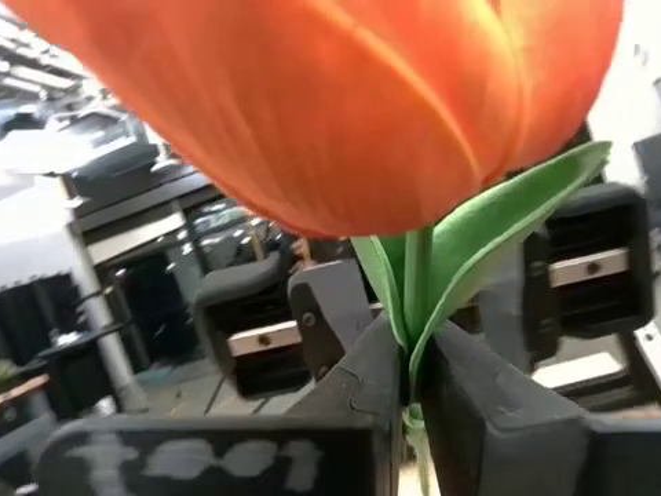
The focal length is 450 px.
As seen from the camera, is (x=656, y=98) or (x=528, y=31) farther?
(x=656, y=98)

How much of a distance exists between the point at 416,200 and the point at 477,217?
1.11 inches

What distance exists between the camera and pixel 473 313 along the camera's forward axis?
0.575 ft

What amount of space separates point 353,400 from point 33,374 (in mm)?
4045

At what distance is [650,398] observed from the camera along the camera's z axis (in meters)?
0.529

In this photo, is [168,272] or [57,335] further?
[168,272]

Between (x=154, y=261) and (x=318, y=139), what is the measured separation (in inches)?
203.35

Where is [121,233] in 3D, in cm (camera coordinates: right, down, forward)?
(-216.2, -15.0, 486.1)

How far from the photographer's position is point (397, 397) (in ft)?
0.221

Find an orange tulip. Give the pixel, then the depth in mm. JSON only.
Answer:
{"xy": [342, 97], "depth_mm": 62}

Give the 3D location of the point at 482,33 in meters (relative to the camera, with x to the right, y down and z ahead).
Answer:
(0.022, -0.031, 0.062)

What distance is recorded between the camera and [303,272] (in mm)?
169

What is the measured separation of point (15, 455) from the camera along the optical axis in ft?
9.442

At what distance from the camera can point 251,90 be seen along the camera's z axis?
62mm

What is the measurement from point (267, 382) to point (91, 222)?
523.5cm

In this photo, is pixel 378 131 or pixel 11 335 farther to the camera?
pixel 11 335

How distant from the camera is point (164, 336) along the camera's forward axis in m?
4.952

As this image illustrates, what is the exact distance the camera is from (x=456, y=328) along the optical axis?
0.295ft
